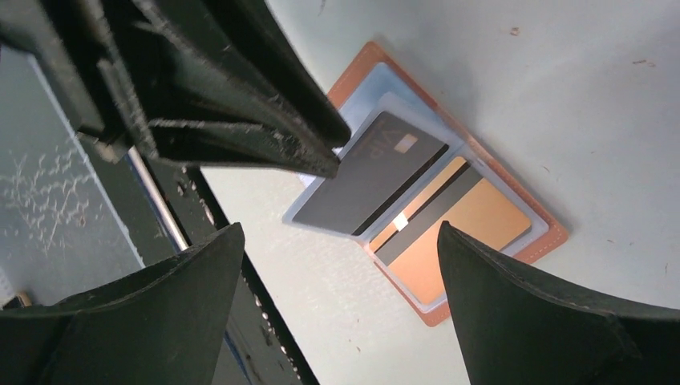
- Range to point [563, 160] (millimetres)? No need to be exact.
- 180 mm
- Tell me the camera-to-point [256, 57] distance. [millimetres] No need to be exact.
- 146 mm
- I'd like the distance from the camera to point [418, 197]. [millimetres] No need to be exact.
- 210 mm
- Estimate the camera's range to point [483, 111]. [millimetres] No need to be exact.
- 192 mm
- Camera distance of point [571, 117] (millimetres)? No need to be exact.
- 174 mm
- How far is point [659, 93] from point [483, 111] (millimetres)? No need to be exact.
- 76 mm
